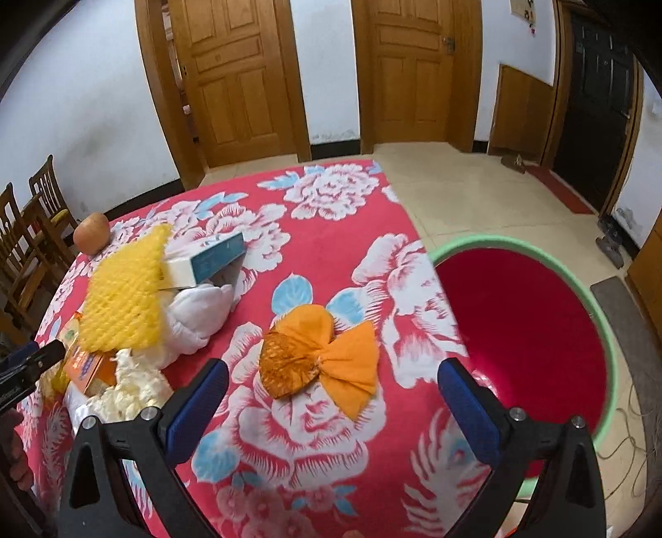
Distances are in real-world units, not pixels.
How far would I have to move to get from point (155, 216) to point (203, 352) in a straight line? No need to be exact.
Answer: approximately 0.28 m
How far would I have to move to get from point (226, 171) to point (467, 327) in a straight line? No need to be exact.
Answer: approximately 1.98 m
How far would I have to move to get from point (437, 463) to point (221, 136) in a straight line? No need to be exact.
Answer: approximately 2.19 m
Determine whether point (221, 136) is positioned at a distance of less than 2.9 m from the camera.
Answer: yes
